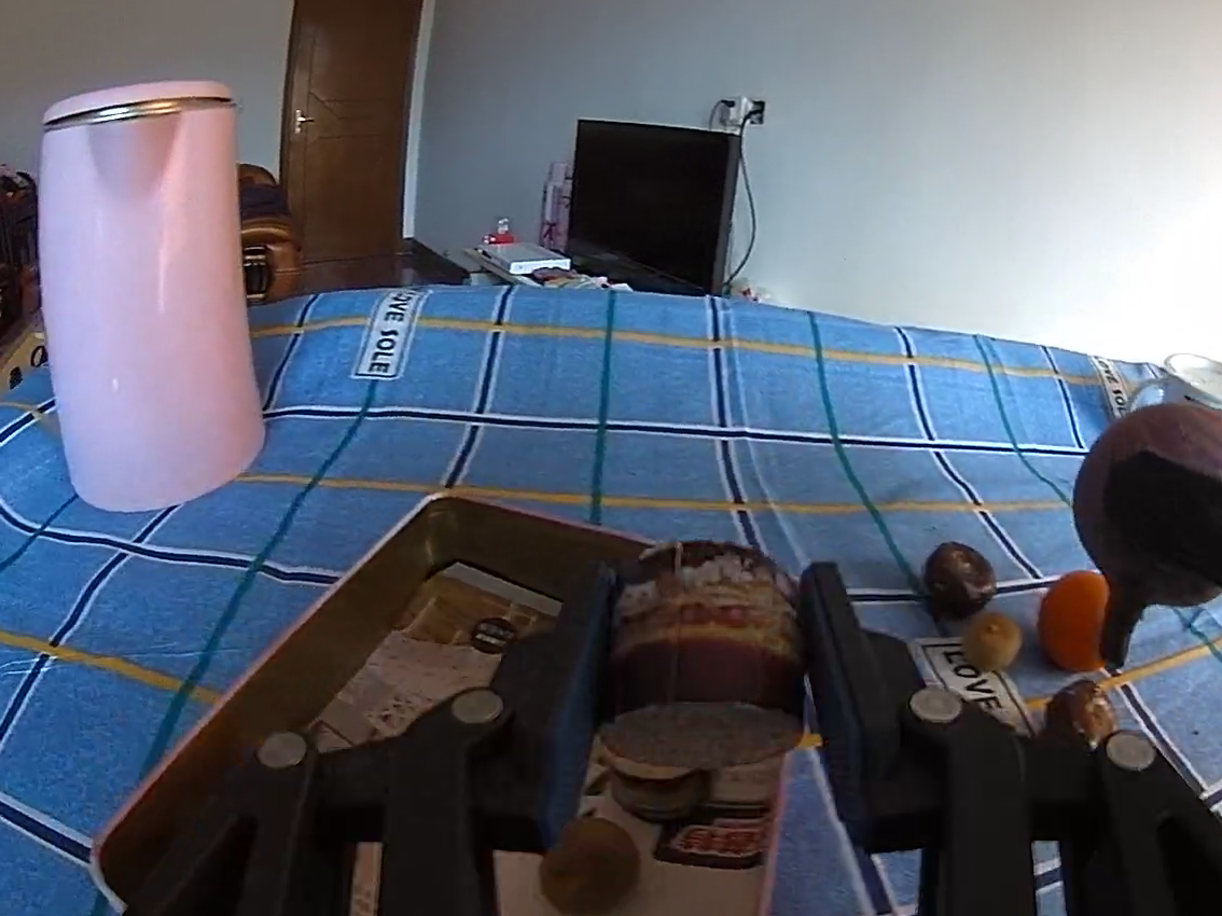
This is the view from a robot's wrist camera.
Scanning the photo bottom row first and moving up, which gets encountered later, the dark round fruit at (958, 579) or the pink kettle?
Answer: The pink kettle
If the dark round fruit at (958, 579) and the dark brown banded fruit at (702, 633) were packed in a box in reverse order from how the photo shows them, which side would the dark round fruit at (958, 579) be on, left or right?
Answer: Left
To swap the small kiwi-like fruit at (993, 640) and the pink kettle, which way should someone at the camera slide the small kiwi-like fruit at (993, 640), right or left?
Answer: Left
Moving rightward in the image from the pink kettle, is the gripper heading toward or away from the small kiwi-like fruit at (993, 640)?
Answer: Toward
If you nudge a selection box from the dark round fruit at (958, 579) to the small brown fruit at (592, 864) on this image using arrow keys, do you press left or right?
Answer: Left
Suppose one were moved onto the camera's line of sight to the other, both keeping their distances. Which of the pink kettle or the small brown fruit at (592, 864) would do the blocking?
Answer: The small brown fruit
